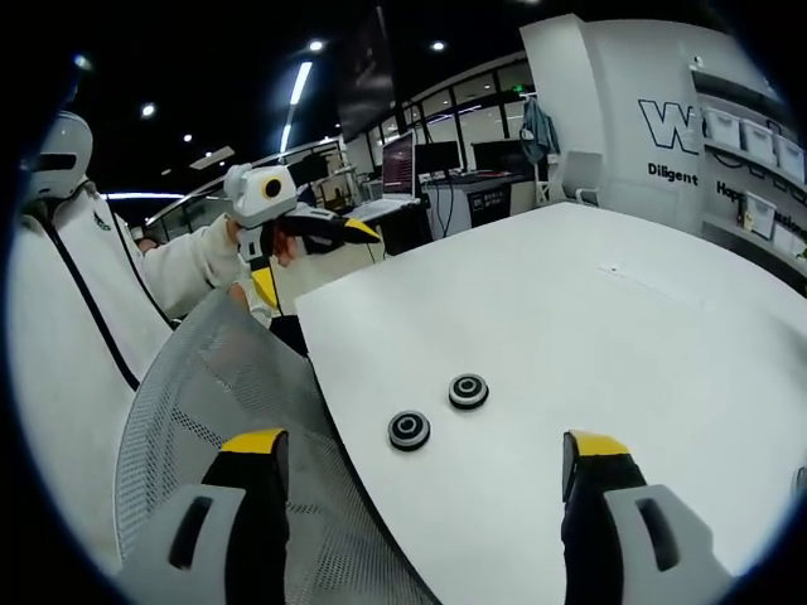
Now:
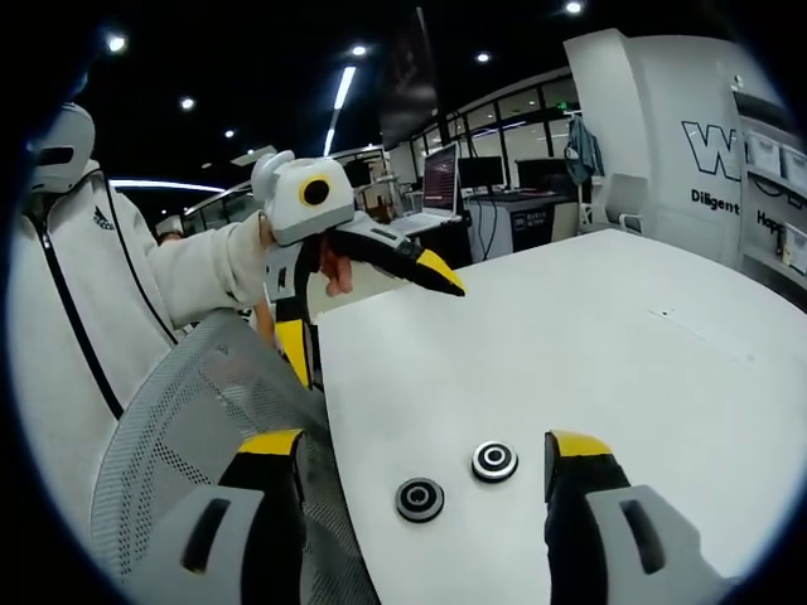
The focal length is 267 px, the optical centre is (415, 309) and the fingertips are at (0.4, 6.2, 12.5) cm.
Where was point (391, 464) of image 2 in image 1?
[378, 402]
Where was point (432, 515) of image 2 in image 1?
[421, 440]
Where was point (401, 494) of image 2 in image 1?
[393, 426]
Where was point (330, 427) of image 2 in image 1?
[319, 382]
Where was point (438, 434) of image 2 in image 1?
[416, 376]
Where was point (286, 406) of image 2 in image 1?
[279, 368]
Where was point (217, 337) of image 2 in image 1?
[213, 316]
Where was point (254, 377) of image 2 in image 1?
[248, 347]
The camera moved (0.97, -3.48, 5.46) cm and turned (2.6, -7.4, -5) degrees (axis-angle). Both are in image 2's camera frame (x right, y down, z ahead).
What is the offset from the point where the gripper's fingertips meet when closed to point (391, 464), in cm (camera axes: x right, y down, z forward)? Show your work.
Match in image 1: (378, 402)
Lens distortion: too large to triangulate
Estimated depth ≈ 24.2 cm
Right of the camera ≈ -2.5 cm
Down from the camera ≈ 16.0 cm
From the fingertips = (right, down, depth) − fingertips = (-2.5, 16.0, 24.2) − (0.4, 6.2, 12.5) = (-2.9, 9.8, 11.7) cm
Would closing now pinch that exact spot? no
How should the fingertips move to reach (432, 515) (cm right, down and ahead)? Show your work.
Match in image 1: (421, 440)
Lens distortion: too large to triangulate
Estimated depth ≈ 17.4 cm
Right of the camera ≈ 1.5 cm
Down from the camera ≈ 17.2 cm
From the fingertips = (right, down, depth) − fingertips = (1.5, 17.2, 17.4) − (0.4, 6.2, 12.5) = (1.1, 11.0, 4.9) cm
Would closing now pinch that exact spot? no
